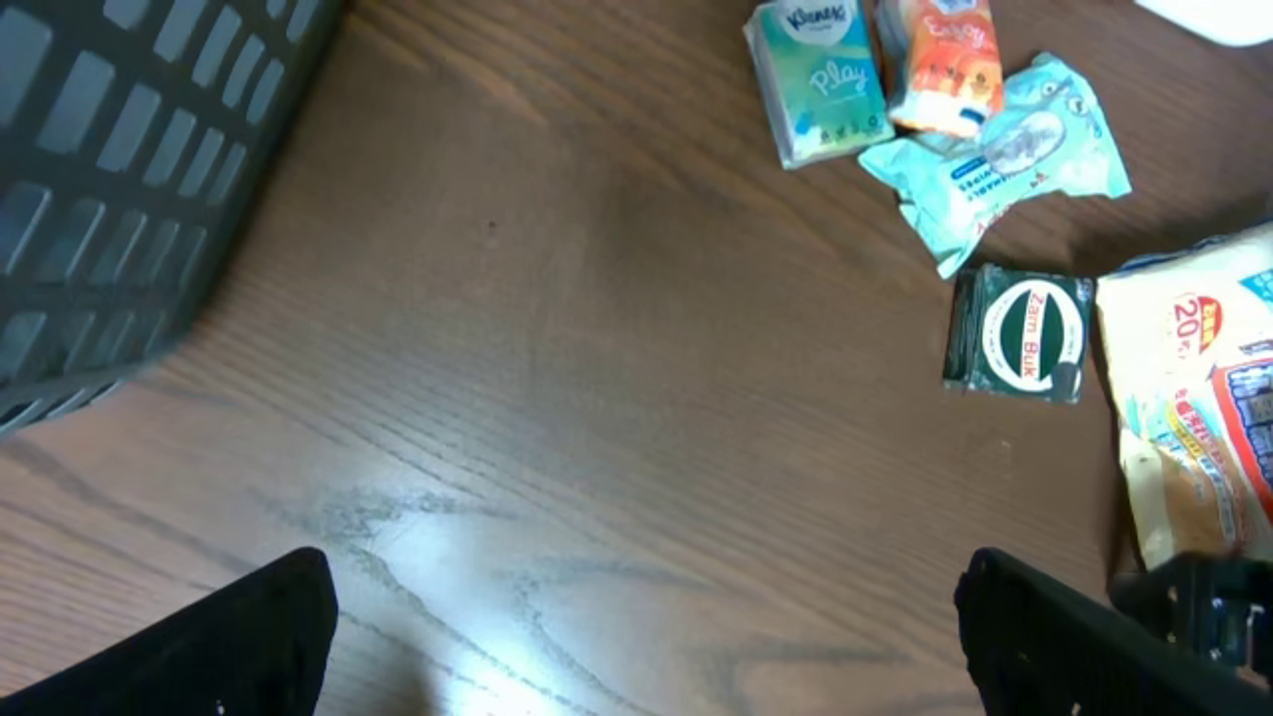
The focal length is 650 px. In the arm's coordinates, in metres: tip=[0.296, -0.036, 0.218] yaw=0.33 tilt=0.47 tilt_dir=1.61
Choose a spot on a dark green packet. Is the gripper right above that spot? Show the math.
Dark green packet: at (1023, 309)
Spot straight below the gripper: (572, 421)
Offset right in the picture ≈ 0.223 m
Offset up in the picture ≈ 0.059 m
Picture right, in the arm's axes = (cos(yaw), sin(yaw)) = (cos(0.33), sin(0.33)) = (0.946, 0.324)
Picture up, in the arm's axes = (-sin(yaw), cos(yaw)) = (-0.324, 0.946)
Move = offset right × picture right + offset up × picture up = 0.223 × (0.946, 0.324) + 0.059 × (-0.324, 0.946) = (0.192, 0.128) m
New position = tip + move = (0.296, -0.036) + (0.192, 0.128) = (0.488, 0.092) m
Length of the move = √(0.192² + 0.128²) = 0.231 m
Lined up (within 0.02 m)? 0.231 ≥ 0.02, so no
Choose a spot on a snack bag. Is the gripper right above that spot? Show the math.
Snack bag: at (939, 40)
Spot straight below the gripper: (572, 421)
Offset right in the picture ≈ 0.160 m
Offset up in the picture ≈ 0.177 m
Picture right, in the arm's axes = (cos(yaw), sin(yaw)) = (cos(0.33), sin(0.33)) = (0.946, 0.324)
Picture up, in the arm's axes = (-sin(yaw), cos(yaw)) = (-0.324, 0.946)
Move = offset right × picture right + offset up × picture up = 0.160 × (0.946, 0.324) + 0.177 × (-0.324, 0.946) = (0.094, 0.219) m
New position = tip + move = (0.296, -0.036) + (0.094, 0.219) = (0.390, 0.183) m
Length of the move = √(0.094² + 0.219²) = 0.238 m
Lined up (within 0.02 m)? 0.238 ≥ 0.02, so no
